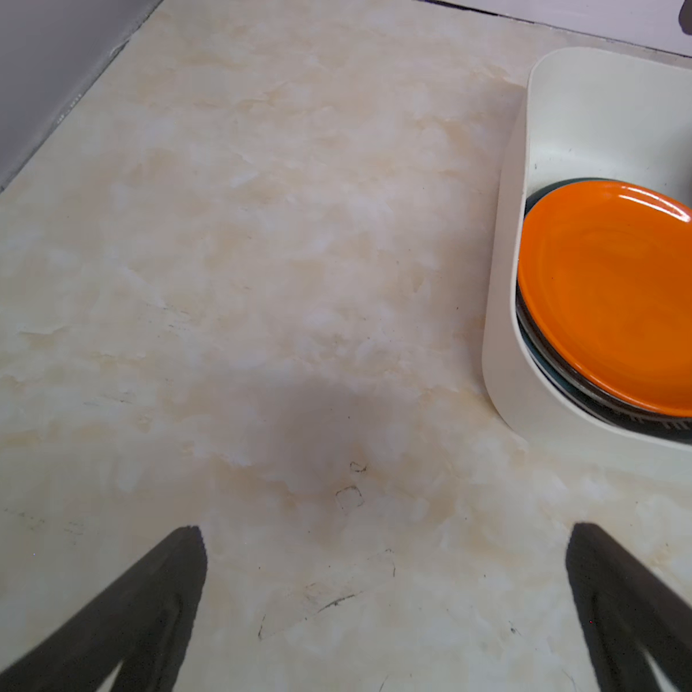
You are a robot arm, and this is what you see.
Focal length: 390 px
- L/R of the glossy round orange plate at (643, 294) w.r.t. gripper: right
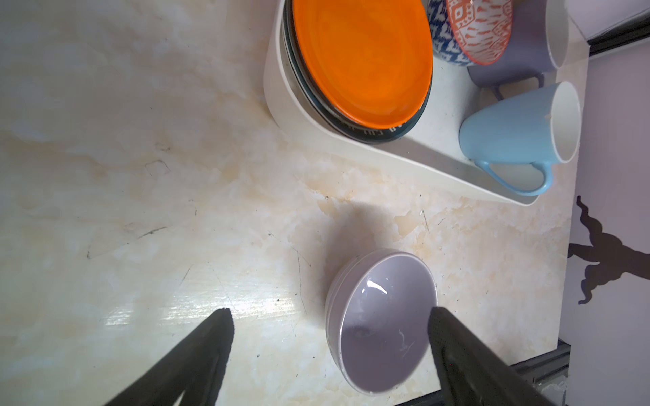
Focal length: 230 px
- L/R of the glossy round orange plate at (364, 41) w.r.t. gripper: right
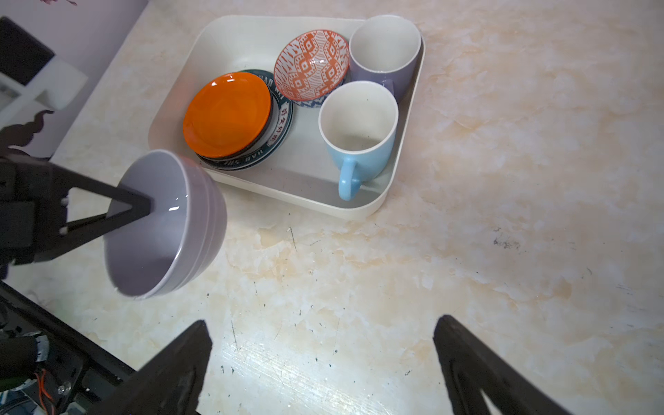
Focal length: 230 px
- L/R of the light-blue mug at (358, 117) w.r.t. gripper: right
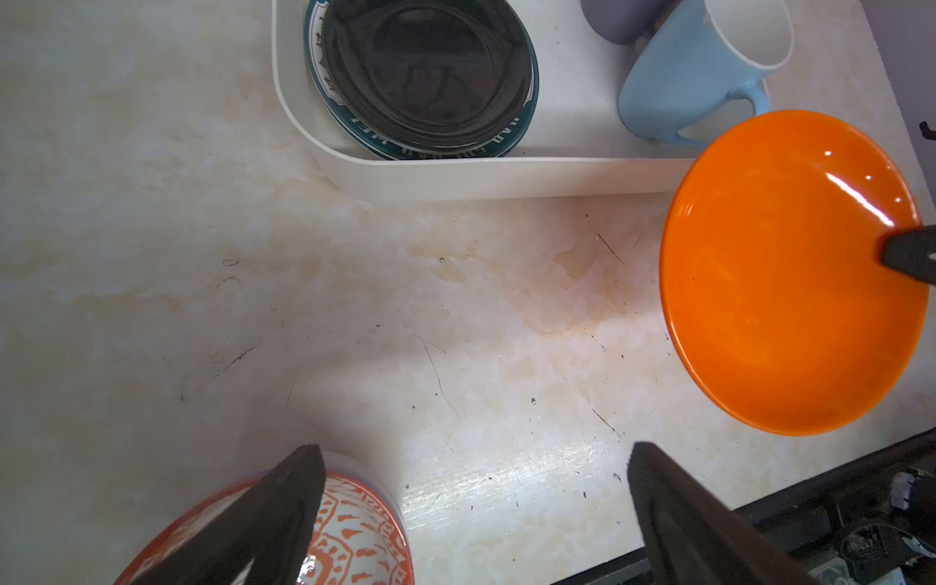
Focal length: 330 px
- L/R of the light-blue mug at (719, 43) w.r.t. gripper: right
